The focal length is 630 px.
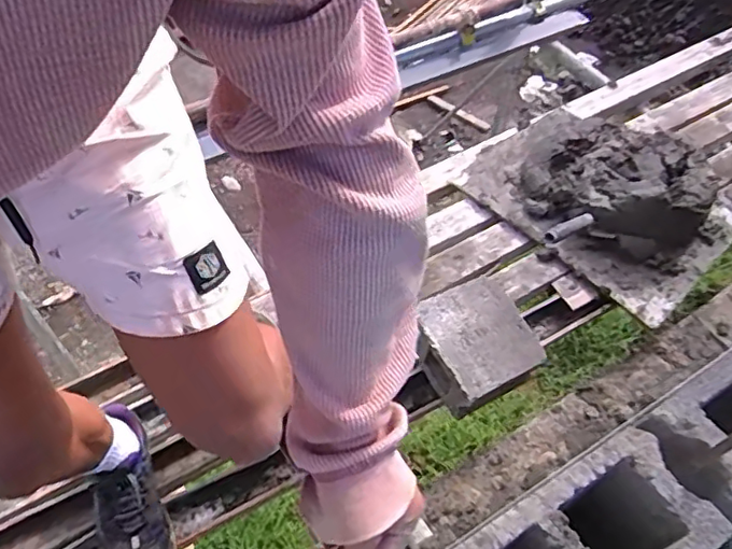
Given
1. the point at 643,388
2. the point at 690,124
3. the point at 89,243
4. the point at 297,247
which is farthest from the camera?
the point at 690,124

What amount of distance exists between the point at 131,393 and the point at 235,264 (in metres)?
0.77

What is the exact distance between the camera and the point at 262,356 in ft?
1.91

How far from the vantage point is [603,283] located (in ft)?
4.56

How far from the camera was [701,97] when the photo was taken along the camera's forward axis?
2203 millimetres

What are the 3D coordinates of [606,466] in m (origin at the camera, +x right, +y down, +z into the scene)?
(0.223, 0.178, 0.592)

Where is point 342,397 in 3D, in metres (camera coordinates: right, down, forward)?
(-0.015, 0.076, 0.391)

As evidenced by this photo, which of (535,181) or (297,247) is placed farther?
(535,181)

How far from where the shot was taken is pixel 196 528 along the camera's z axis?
3.507 feet

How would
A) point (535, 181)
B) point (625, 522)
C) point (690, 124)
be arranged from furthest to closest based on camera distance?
point (690, 124), point (535, 181), point (625, 522)

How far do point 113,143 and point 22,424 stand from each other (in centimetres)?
30.6

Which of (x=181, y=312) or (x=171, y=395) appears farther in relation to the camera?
(x=171, y=395)

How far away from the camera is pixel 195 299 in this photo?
0.50 meters

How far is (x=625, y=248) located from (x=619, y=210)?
0.09 metres

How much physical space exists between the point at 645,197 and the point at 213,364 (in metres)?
1.18

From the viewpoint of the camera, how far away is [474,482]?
1.19 m

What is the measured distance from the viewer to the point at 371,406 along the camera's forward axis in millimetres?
402

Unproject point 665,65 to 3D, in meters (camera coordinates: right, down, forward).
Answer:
(0.944, -0.661, 1.973)

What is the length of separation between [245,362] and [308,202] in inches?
10.45

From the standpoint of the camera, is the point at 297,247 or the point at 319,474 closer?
the point at 297,247

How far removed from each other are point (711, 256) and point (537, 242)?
15.80 inches

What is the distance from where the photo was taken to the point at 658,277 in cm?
142.3

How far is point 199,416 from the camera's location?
0.55 meters
